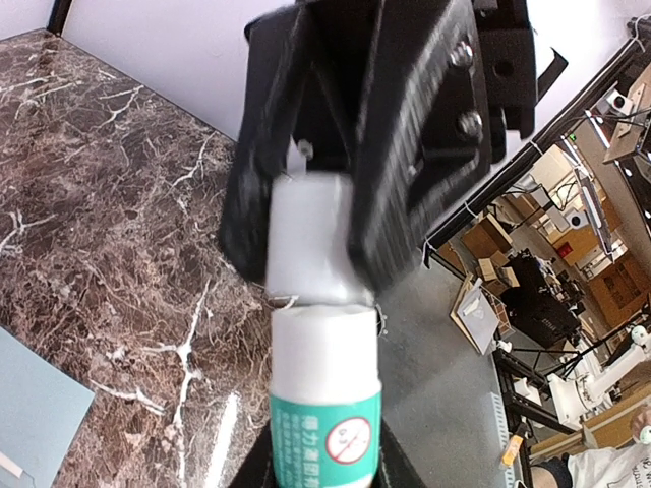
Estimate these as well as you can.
[request] closer to camera: the spot at (269, 59) or the spot at (178, 92)?
[reply] spot at (269, 59)
[request] What's the distance to the spot at (244, 60) from the camera position in centimeters? Leave out the unit.
[reply] 57.5
[request] Find the depth of the spot at (44, 90). [centimeters] Leave out the unit.
[reply] 38.9
[request] depth of the spot at (13, 207)
[centimeters] Leave out the unit.
[reply] 27.4
[request] Q: distance between the spot at (13, 207) and the spot at (269, 59) in centimeters? Leave out the unit.
[reply] 37.1
[request] What's the straight distance from the spot at (542, 110) over to the spot at (178, 92) in centimeters? Leave out the unit.
[reply] 73.1
[request] Answer this for the image: the spot at (542, 110) closer to the camera than the spot at (135, 463)? Return a boolean.
[reply] false
